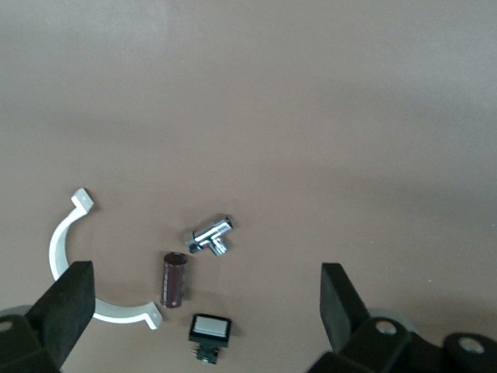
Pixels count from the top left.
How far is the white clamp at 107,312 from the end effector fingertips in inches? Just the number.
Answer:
15.8
